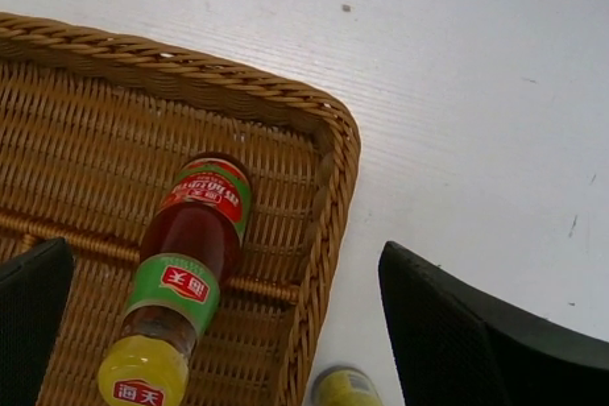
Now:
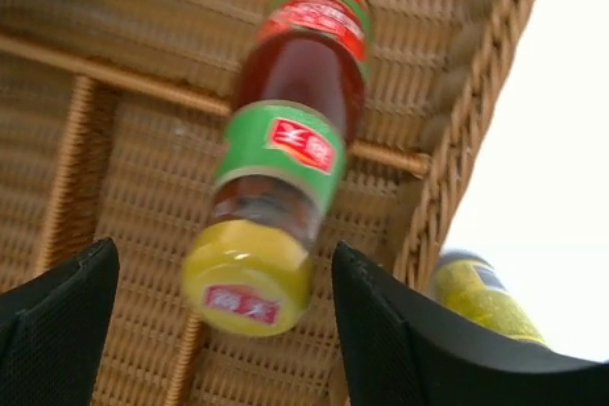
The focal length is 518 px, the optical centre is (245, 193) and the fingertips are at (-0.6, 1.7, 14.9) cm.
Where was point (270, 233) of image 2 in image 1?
[158, 344]
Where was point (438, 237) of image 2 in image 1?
[309, 351]
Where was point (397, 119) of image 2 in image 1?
[279, 258]
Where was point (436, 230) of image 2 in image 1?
[307, 345]
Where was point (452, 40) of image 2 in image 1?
[313, 198]
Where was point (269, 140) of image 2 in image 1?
[162, 281]
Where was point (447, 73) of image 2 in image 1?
[312, 222]
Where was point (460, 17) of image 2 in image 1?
[317, 182]
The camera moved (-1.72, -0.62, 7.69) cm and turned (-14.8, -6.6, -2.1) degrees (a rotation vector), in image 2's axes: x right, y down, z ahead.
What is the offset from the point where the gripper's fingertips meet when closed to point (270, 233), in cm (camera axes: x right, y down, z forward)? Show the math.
In image 1: (158, 344)
Lens distortion: small
Without the rotation = (158, 344) rotated by (14.8, 6.6, 2.1) degrees = (218, 203)
Shift in x = 218 - 270 = -52 px
Pixels from centre = 218 - 245 = -27 px
Depth = (focal length · move right - pixels from centre · move ahead) / shift = (518 · (-1.72) - (-27) · 7.69) / (-52) = (-890.96 - (-207.63)) / (-52) = -683.33 / (-52) = 13.1 cm
Right of the camera = (x - centre x) · depth / focal length = (270 - 245) · 13.1 / 518 = 0.6 cm
Down from the camera = (y - centre y) · depth / focal length = (233 - 193) · 13.1 / 518 = 1.0 cm
Offset = (right, down, depth) - fingertips = (0.6, 1.0, 13.1) - (-0.6, 1.7, 14.9) = (1.2, -0.7, -1.8) cm
Would closing now pinch that exact spot? no
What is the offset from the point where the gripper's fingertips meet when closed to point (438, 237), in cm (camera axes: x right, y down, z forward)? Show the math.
In image 1: (309, 351)
Lens distortion: small
Without the rotation = (309, 351) rotated by (14.8, 6.6, 2.1) degrees = (363, 217)
Shift in x = 363 - 438 = -75 px
Pixels from centre = 363 - 245 = 118 px
Depth = (focal length · move right - pixels from centre · move ahead) / shift = (518 · (-1.72) - 118 · 7.69) / (-75) = (-890.96 - 907.42) / (-75) = -1798.38 / (-75) = 24.0 cm
Right of the camera = (x - centre x) · depth / focal length = (438 - 245) · 24.0 / 518 = 8.9 cm
Down from the camera = (y - centre y) · depth / focal length = (237 - 193) · 24.0 / 518 = 2.0 cm
Offset = (right, down, depth) - fingertips = (8.9, 2.0, 24.0) - (-0.6, 1.7, 14.9) = (9.5, 0.3, 9.1) cm
Would closing now pinch that exact spot? no
